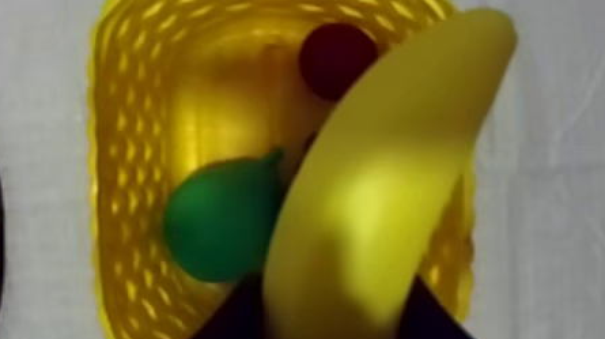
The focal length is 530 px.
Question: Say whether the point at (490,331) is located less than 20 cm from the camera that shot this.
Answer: no

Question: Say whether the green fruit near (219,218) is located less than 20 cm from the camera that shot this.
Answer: no

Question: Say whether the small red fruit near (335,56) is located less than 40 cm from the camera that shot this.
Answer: yes

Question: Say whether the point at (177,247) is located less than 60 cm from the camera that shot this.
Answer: yes

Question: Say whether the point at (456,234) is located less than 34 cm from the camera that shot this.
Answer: yes

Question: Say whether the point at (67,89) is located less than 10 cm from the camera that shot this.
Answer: no

